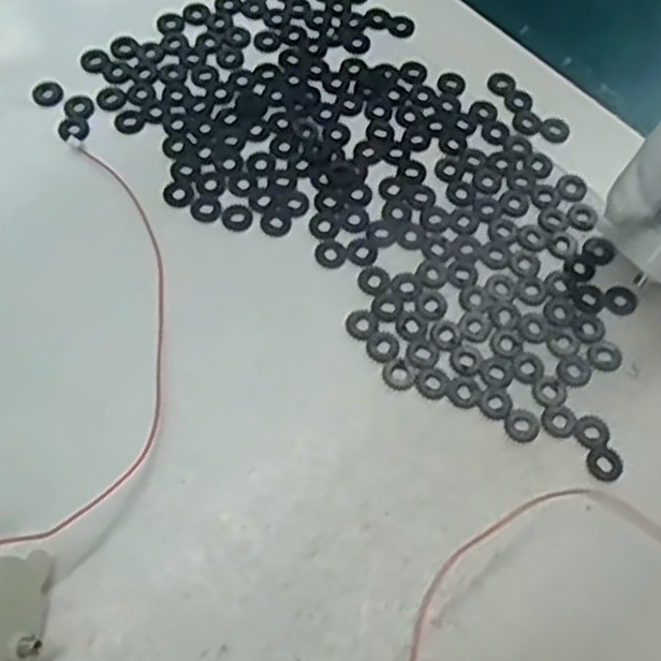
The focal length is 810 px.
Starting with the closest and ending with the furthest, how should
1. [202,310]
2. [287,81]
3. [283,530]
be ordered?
[283,530] < [202,310] < [287,81]

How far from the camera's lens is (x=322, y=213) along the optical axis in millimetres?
279

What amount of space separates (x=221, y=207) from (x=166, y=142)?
0.03 meters

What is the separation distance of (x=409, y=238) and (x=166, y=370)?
0.305 ft

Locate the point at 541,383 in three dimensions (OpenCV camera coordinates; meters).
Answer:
(0.067, 0.017, 0.255)

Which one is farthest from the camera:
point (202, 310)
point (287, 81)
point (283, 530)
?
point (287, 81)

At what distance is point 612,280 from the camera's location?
0.891 ft

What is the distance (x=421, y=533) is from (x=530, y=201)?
4.92 inches

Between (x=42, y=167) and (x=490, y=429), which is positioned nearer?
(x=490, y=429)

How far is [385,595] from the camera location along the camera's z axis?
0.23 metres

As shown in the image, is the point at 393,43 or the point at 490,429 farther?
the point at 393,43

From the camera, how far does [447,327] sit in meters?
0.26

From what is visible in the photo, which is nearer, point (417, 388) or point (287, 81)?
point (417, 388)

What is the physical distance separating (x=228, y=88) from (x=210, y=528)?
0.16 meters

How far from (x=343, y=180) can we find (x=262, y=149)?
0.03 meters

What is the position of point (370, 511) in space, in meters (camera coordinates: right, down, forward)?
(0.012, 0.053, 0.238)

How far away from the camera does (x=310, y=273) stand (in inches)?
10.63

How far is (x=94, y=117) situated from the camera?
0.29 m

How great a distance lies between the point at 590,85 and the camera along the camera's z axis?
310 mm

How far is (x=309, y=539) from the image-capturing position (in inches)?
9.20

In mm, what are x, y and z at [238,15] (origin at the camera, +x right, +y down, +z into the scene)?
(-36, -125, 317)

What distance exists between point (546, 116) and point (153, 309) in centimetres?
16.2

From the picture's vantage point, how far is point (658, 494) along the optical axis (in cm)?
23.9
